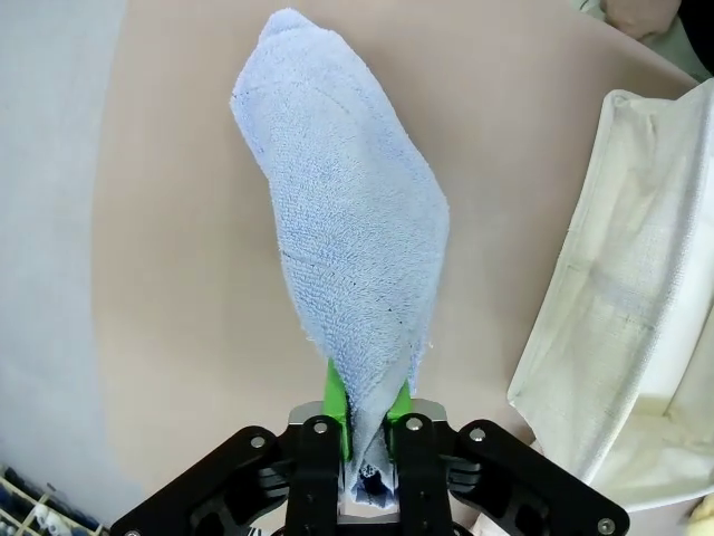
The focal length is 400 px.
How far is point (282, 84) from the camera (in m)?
0.186
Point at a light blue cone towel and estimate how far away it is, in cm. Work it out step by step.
Position in the image: (346, 222)
Edge pixels: (285, 274), (447, 225)
Size in pixels = √((447 − 285)² + (274 − 225)²) = 169 px
Actual size ≈ 7.0 cm
Distance = focal length × actual size ÷ size in pixels = 400 × 7.0 ÷ 169 = 16.6 cm
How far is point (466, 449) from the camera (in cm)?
9.9
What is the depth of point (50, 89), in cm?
96.8
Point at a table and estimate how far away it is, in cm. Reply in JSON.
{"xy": [167, 335], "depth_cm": 33.2}
